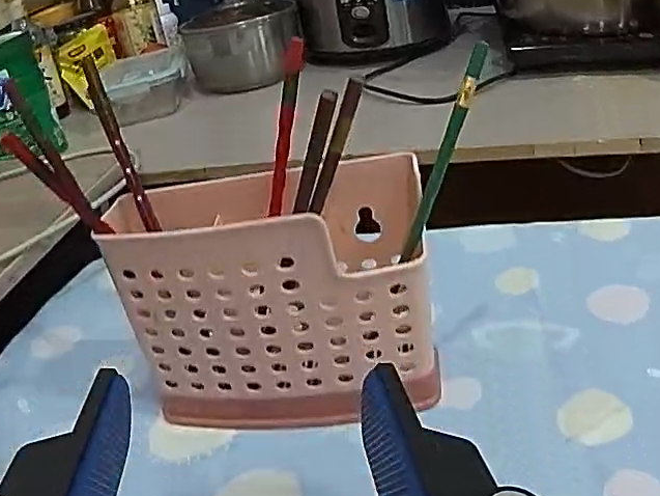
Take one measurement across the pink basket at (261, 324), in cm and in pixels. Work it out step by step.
Actual size: about 17.6 cm
Opposite edges: (132, 323), (426, 279)
Size in pixels = sqrt((426 - 132)^2 + (323 - 279)^2) = 297 px
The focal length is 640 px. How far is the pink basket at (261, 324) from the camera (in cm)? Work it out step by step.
Distance from the camera = focal length * actual size / size in pixels = 640 * 17.6 / 297 = 37.9 cm
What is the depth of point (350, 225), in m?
0.39
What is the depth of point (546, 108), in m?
0.66
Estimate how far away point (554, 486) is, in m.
0.29
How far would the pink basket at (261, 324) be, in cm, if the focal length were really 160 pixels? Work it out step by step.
Distance from the camera = focal length * actual size / size in pixels = 160 * 17.6 / 297 = 9.5 cm
